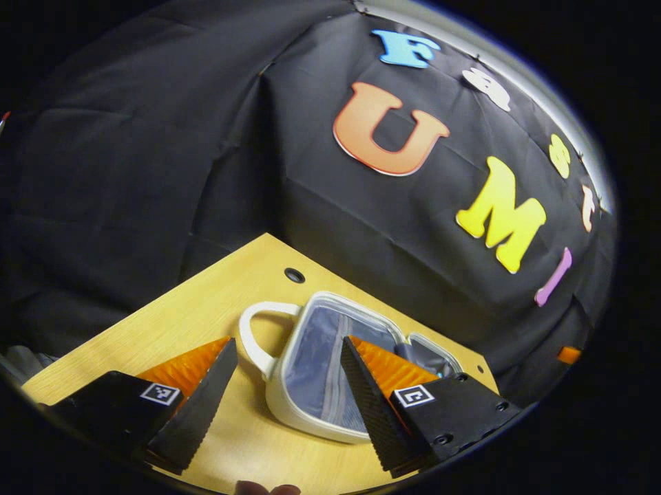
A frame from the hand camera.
(1) Estimate the real-world distance between the point at [403, 194] and the suitcase at [311, 371].
Solution: 508 mm
(2) I want to know how far the point at [319, 377] is from the point at [137, 275].
Solution: 648 mm
(3) quick q: the suitcase at [311, 371] under 300 mm from the cam? Answer yes or no.
Solution: Yes
(4) Is the point at [319, 377] at less than 470 mm from the camera? Answer yes or no.
Solution: Yes
(5) Give me the range from the camera to the point at [245, 314].
Solution: 230 mm
(6) what is distance of the point at [221, 291] to the camera
Solution: 291 mm
